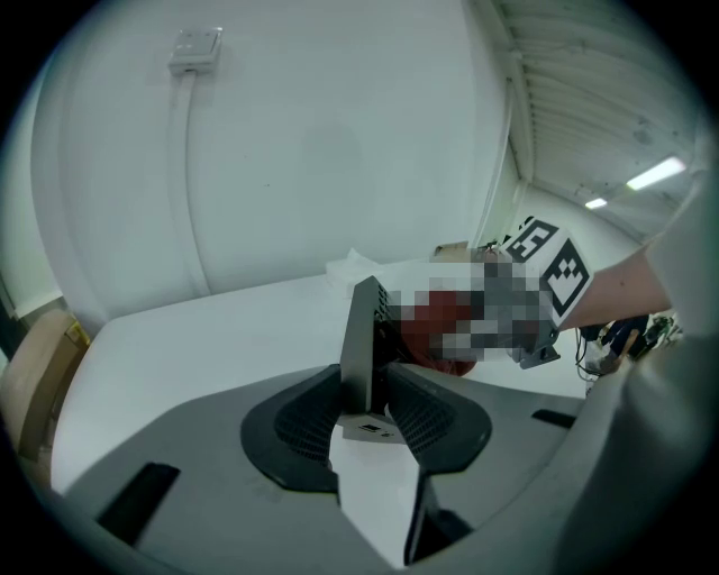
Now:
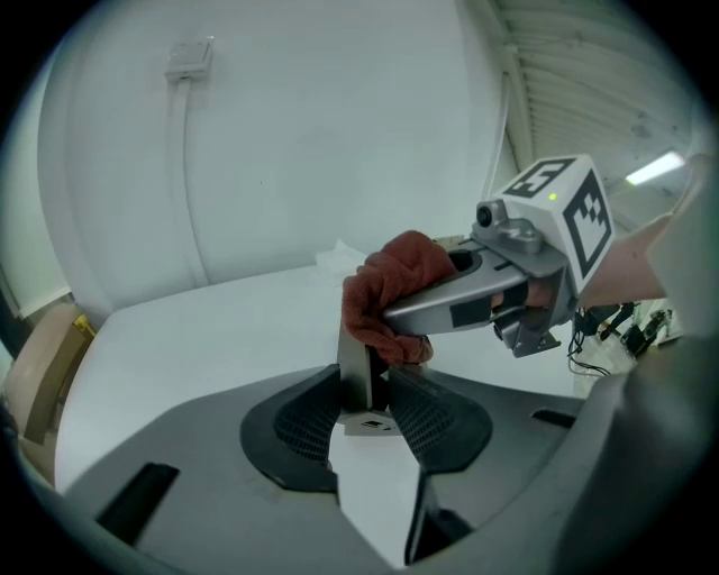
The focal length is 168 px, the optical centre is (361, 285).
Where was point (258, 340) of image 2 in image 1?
[268, 359]
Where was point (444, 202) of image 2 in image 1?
[449, 209]
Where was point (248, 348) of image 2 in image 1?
[257, 368]
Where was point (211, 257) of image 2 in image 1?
[213, 264]
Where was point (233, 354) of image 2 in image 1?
[240, 375]
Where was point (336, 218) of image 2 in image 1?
[345, 225]
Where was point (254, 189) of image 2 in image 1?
[261, 192]
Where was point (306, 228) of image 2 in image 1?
[313, 235]
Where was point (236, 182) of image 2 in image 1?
[242, 184]
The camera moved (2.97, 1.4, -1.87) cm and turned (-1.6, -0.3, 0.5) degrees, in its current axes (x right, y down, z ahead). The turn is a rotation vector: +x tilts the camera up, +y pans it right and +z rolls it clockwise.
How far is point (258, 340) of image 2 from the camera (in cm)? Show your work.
Match in image 1: (268, 359)
Lens distortion: too large to triangulate
Estimated depth: about 23.4 cm
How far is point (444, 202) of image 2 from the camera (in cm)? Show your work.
Match in image 1: (449, 209)
Lens distortion: too large to triangulate
Estimated depth: about 86.2 cm
